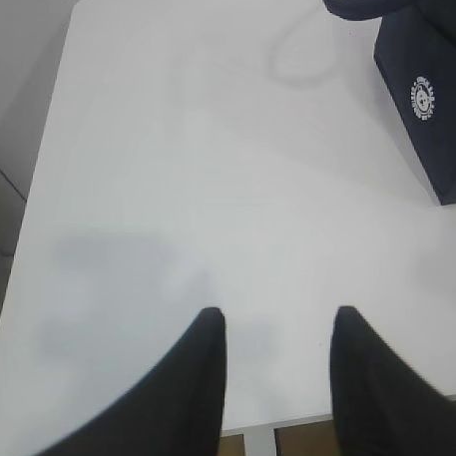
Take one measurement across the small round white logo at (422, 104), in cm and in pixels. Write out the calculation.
Actual size ~ 3.2 cm
Endpoints: (422, 77), (422, 120)
Size in the image = 120 - 77 = 43 px
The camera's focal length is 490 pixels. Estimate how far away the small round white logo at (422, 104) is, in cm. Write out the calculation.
Distance = focal length * actual size / size in the image = 490 * 3.2 / 43 = 36.5 cm
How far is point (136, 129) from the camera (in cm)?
48.3
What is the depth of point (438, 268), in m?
0.358
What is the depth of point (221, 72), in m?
0.516
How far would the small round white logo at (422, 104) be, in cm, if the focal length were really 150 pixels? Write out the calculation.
Distance = focal length * actual size / size in the image = 150 * 3.2 / 43 = 11.2 cm
